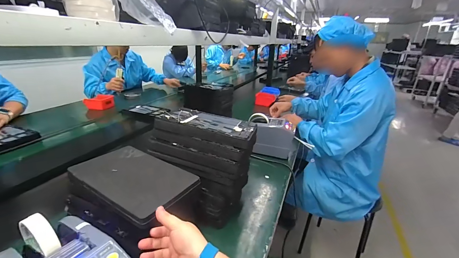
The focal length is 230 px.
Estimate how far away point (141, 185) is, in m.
0.46
